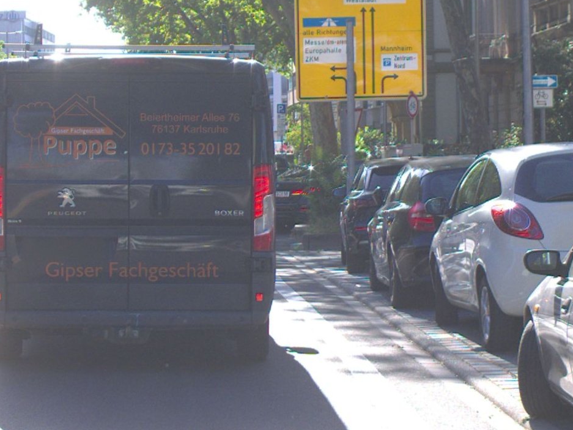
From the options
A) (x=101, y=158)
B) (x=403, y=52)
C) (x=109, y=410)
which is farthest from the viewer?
(x=403, y=52)

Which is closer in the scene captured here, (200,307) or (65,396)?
(65,396)

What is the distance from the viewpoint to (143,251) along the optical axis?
45.6ft

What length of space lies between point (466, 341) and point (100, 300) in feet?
12.6

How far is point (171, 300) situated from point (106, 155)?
106 cm

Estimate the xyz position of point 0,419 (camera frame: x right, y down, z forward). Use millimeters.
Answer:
(-1630, 1162, 11910)

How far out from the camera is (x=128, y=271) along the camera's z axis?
13873mm

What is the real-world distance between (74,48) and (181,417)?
3160 millimetres

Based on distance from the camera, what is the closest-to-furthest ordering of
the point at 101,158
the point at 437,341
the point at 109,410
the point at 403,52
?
the point at 109,410 < the point at 101,158 < the point at 437,341 < the point at 403,52

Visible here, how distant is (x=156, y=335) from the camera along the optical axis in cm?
1380

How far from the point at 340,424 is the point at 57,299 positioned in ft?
9.01

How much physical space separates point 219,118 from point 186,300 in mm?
1227

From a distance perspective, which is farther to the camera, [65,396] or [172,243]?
[172,243]

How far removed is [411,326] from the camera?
59.9 ft

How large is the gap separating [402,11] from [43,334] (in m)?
41.3

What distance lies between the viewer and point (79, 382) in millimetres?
13854

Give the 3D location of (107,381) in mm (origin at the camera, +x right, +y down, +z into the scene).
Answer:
(-1179, 1095, 13788)

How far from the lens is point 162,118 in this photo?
13.9m

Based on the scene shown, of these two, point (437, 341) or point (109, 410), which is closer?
point (109, 410)

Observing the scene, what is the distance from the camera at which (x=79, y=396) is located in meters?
13.1

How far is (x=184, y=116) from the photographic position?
45.7 feet

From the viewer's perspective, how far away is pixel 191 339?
14.0 m

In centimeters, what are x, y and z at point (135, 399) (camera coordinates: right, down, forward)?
(-94, 114, 1309)
